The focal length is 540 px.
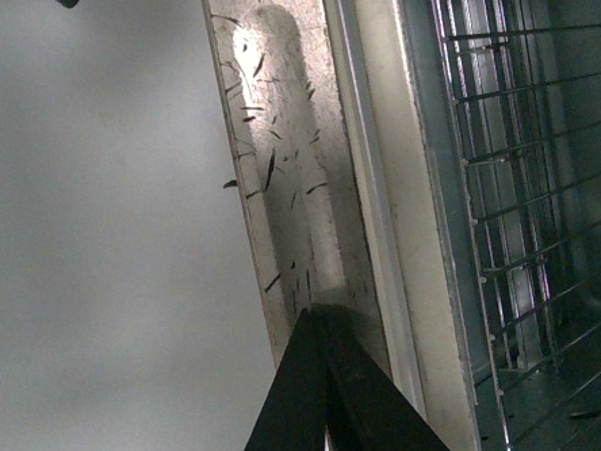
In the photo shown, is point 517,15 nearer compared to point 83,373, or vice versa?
point 83,373

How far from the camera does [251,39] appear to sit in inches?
3.66

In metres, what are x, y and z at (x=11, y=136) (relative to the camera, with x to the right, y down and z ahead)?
(-0.120, -0.037, 0.212)

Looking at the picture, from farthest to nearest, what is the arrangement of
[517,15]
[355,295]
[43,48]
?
[517,15] > [43,48] > [355,295]

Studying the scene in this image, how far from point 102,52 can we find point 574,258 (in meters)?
0.27

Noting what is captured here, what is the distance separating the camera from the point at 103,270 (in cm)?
23.3

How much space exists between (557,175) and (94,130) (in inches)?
9.68

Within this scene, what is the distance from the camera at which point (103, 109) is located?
23.3 centimetres

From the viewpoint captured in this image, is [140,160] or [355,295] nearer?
[355,295]

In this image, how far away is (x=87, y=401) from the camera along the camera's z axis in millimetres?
229

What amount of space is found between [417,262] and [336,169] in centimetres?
3.0

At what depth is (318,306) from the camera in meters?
0.10

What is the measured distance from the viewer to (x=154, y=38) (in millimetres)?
245

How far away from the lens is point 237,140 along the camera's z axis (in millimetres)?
96

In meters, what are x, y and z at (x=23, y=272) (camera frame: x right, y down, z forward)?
(-0.115, 0.020, 0.216)

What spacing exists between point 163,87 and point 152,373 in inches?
5.26

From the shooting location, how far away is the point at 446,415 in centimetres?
11.9

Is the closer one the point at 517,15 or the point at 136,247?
the point at 136,247

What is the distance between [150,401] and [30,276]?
3.11 inches

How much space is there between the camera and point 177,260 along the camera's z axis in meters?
0.25

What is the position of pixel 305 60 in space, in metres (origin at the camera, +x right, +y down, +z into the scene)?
(0.001, -0.029, 0.093)

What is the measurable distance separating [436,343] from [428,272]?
0.01 m

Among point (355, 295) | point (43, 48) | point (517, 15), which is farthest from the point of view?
point (517, 15)
